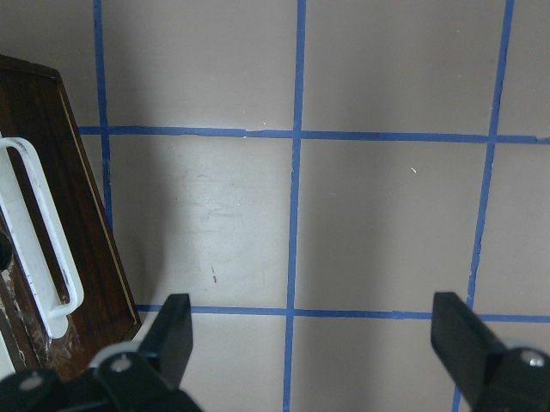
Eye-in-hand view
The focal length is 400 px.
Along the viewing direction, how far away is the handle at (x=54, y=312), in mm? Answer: 365
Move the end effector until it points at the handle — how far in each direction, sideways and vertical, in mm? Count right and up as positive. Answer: -223, -101
